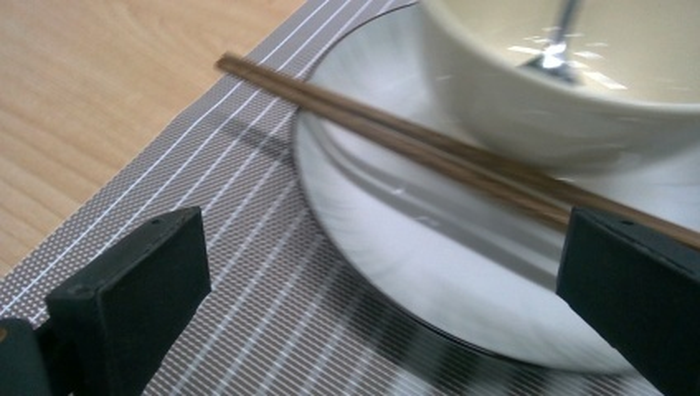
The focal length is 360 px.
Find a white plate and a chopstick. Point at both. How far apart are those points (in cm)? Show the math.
White plate: at (459, 259), depth ≈ 13.4 cm
Chopstick: at (506, 179), depth ≈ 12.5 cm
Gap in the image plane ≈ 3.3 cm
Depth gap = 13.4 - 12.5 = 0.9 cm
Distance = sqrt(gap in the image plane^2 + depth gap^2) = sqrt(3.3^2 + 0.9^2) = 3.4 cm
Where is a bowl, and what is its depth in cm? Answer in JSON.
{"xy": [616, 121], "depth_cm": 9.0}
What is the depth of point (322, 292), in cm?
13.6
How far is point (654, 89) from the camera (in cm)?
14.3
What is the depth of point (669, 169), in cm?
15.0
